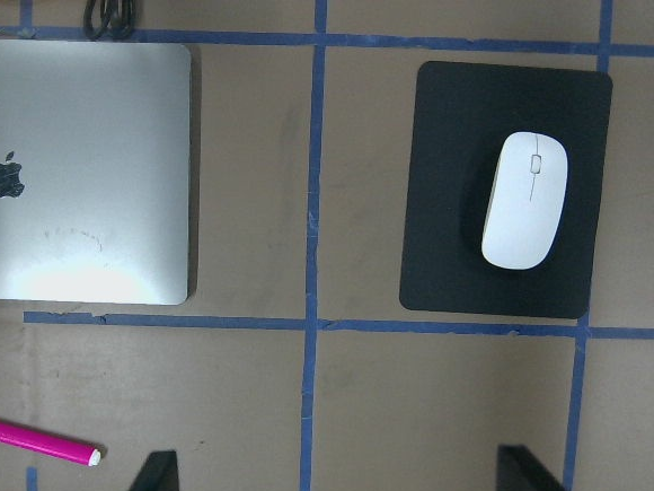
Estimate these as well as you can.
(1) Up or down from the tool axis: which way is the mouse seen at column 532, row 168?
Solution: Up
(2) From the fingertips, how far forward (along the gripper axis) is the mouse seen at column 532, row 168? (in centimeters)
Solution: Approximately 27.2 cm
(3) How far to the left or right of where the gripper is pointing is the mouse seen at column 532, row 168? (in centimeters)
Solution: Right 17.9 cm
